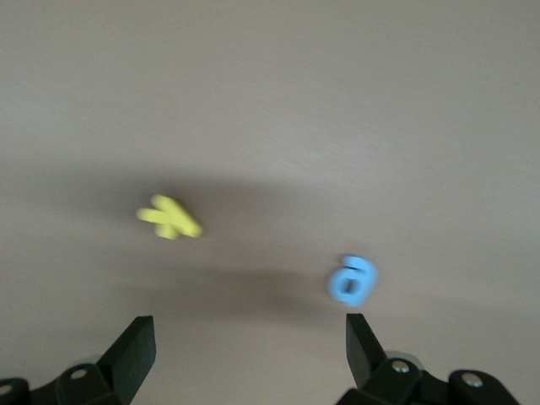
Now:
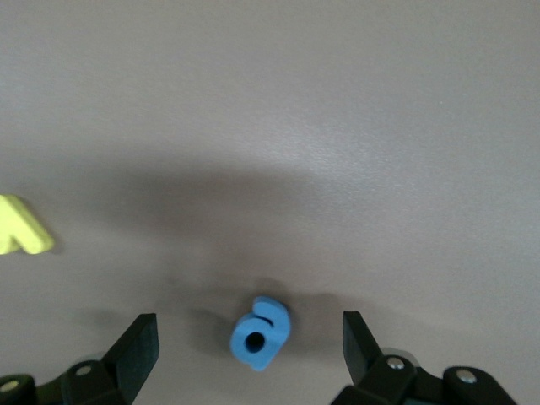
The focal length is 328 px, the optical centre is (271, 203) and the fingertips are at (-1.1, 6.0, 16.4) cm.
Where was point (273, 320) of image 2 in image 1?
[363, 269]
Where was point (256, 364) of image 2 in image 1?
[353, 301]
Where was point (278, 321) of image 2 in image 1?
[366, 269]
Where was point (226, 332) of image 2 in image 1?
[326, 282]
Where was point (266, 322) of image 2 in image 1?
[357, 271]
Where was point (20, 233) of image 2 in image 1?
[183, 224]
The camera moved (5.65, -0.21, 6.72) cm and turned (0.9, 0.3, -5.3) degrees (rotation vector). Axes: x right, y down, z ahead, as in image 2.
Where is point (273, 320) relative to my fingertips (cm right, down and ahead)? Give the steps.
Same point in image 1: (363, 269)
Lens distortion: small
Corrected for the turn = (363, 269) rotated by (-0.9, -0.3, 5.3) degrees = (355, 282)
Parallax in x = 355 - 273 = 82 px
Pixels from centre = 355 - 271 = 84 px
Depth = (focal length × move right - pixels from centre × move ahead) / parallax = (328 × 5.65 - 84 × 6.72) / 82 = (1853.2 - 564.48) / 82 = 1288.72 / 82 = 15.7 cm
Right of the camera = (x - centre x) × depth / focal length = (273 - 271) × 15.7 / 328 = 0.1 cm
Down from the camera = (y - centre y) × depth / focal length = (320 - 203) × 15.7 / 328 = 5.6 cm
Offset = (right, down, depth) - fingertips = (0.1, 5.6, 15.7) - (-1.1, 6.0, 16.4) = (1.2, -0.4, -0.7) cm
Between the fingers? yes
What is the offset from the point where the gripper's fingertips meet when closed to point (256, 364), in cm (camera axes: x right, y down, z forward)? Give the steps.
Same point in image 1: (353, 301)
Lens distortion: small
Corrected for the turn = (353, 301) rotated by (-0.9, -0.3, 5.3) degrees = (342, 314)
Parallax in x = 342 - 256 = 86 px
Pixels from centre = 342 - 271 = 71 px
Depth = (focal length × move right - pixels from centre × move ahead) / parallax = (328 × 5.65 - 71 × 6.72) / 86 = (1853.2 - 477.12) / 86 = 1376.08 / 86 = 16.0 cm
Right of the camera = (x - centre x) × depth / focal length = (256 - 271) × 16.0 / 328 = -0.7 cm
Down from the camera = (y - centre y) × depth / focal length = (364 - 203) × 16.0 / 328 = 7.9 cm
Offset = (right, down, depth) - fingertips = (-0.7, 7.9, 16.0) - (-1.1, 6.0, 16.4) = (0.4, 1.9, -0.4) cm
Between the fingers? no
